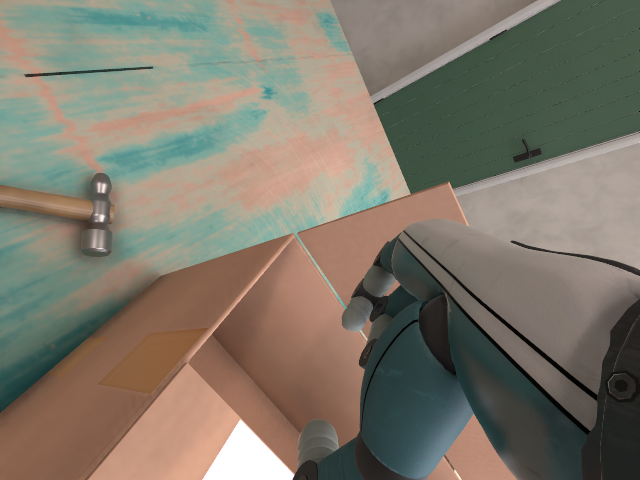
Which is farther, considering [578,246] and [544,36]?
[578,246]

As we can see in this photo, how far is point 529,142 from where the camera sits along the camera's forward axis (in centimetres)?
206.6

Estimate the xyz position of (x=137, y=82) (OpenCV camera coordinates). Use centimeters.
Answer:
(-26.7, -23.0, 49.2)

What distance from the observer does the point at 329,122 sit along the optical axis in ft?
2.813

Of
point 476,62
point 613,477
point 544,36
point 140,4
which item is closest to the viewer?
point 613,477

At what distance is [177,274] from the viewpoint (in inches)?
15.99

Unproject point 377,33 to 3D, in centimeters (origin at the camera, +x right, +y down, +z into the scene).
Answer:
(39.8, -142.8, 232.7)

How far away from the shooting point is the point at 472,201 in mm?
2498

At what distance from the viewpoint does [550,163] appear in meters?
2.045

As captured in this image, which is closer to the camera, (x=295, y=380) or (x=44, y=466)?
(x=44, y=466)

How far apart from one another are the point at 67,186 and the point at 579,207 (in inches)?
104.61

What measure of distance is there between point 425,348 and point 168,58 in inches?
24.38

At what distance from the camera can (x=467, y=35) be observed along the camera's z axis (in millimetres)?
2075

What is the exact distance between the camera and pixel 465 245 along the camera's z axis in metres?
0.094

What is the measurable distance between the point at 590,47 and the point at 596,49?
0.030 m

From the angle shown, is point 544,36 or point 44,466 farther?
point 544,36

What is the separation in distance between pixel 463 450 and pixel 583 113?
86.61 inches

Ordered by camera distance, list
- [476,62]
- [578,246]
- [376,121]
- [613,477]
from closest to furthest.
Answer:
[613,477] → [376,121] → [476,62] → [578,246]

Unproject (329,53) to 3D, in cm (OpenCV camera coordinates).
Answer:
(2.6, -51.7, 93.3)

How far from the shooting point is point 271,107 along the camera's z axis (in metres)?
0.702

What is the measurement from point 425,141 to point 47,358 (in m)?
2.416

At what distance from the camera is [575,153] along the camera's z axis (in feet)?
6.442

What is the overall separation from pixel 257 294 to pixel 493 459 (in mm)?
313
